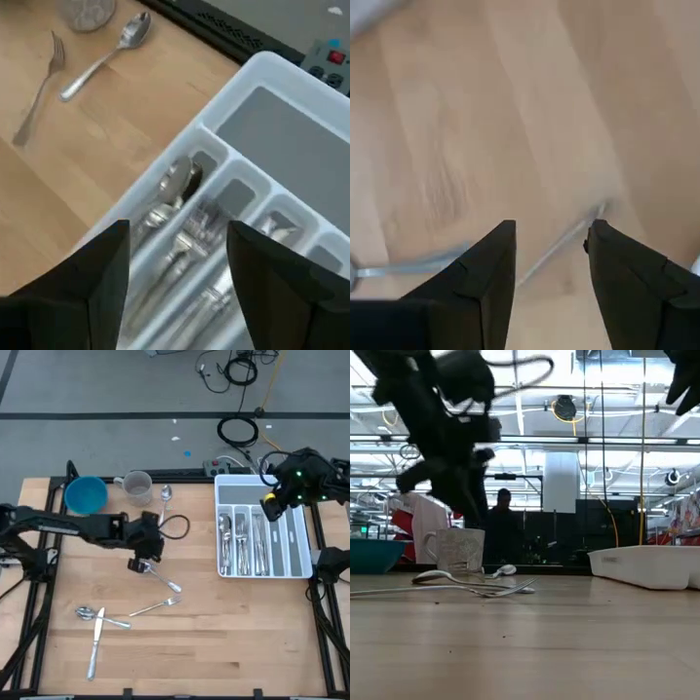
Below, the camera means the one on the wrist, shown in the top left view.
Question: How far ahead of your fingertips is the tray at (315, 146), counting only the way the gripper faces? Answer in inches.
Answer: Measured along the approach axis, the fingertips are short of the tray at (315, 146) by 10.9 inches.

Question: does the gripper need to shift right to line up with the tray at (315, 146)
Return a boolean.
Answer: true

